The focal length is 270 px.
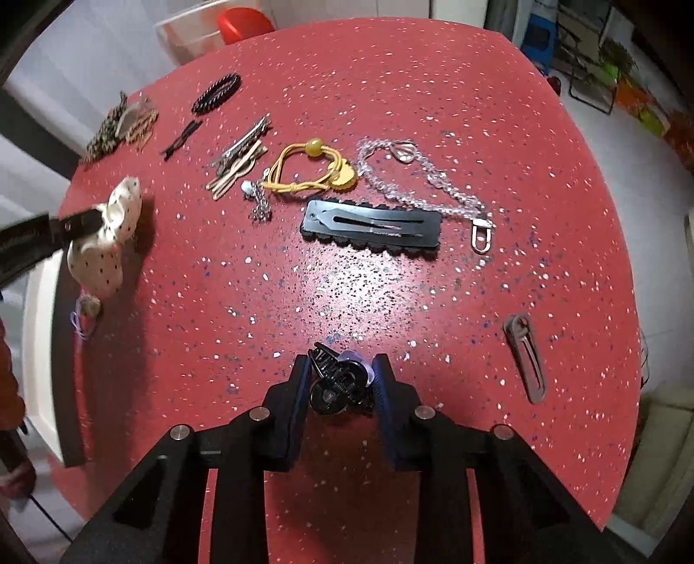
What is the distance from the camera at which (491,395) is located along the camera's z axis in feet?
0.409

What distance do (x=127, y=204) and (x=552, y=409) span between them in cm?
32.0

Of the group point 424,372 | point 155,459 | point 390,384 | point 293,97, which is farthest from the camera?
point 293,97

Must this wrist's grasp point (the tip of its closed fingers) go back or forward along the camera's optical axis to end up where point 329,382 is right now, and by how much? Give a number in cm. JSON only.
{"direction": "back", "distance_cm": 2.4}

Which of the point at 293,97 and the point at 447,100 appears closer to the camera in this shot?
the point at 447,100

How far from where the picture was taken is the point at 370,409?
0.405 feet

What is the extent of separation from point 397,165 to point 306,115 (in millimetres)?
93

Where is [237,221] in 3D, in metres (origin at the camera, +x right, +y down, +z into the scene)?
(-0.070, -0.051, 0.168)

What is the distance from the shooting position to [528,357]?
0.124 metres

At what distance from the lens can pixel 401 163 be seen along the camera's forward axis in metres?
0.160

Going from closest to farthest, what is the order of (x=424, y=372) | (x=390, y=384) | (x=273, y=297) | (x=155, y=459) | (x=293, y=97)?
(x=155, y=459)
(x=390, y=384)
(x=424, y=372)
(x=273, y=297)
(x=293, y=97)

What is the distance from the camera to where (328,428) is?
13.4 cm

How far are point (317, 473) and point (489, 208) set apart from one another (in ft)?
0.634

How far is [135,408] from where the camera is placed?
154 mm

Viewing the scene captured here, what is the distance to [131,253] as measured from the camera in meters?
0.182

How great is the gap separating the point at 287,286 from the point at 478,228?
120 mm

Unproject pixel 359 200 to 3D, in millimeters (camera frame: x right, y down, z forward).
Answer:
(13, -59, 157)

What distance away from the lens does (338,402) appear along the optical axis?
107 millimetres

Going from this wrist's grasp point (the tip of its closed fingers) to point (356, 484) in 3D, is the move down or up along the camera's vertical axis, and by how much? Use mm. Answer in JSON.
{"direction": "down", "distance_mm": 70}

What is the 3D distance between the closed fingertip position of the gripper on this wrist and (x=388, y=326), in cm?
3.5

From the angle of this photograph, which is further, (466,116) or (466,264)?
(466,116)

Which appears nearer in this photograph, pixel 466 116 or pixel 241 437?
pixel 241 437

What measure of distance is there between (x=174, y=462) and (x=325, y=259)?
12.7cm

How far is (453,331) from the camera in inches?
5.33

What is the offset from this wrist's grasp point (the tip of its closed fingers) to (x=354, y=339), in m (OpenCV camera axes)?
(0.007, -0.014, 0.013)

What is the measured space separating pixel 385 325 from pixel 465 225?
3.08 inches

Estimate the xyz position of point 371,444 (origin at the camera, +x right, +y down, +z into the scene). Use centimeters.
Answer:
(1.8, 8.1, 12.9)
